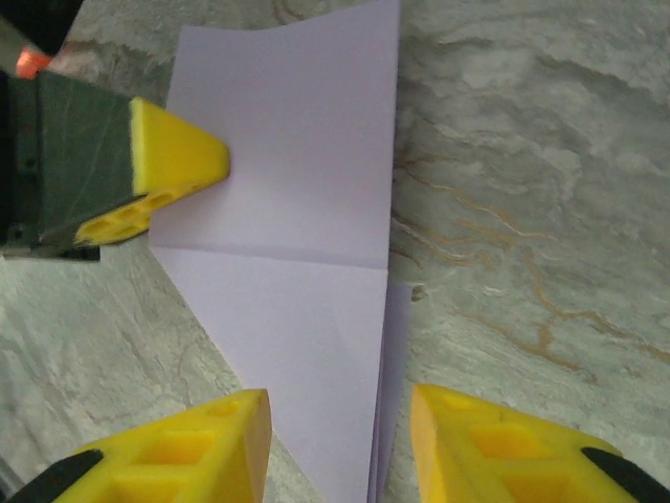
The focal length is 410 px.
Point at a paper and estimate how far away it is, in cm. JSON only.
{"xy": [275, 254], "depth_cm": 16.2}
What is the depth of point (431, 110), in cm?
16.1
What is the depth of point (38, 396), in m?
0.29
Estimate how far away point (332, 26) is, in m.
0.17
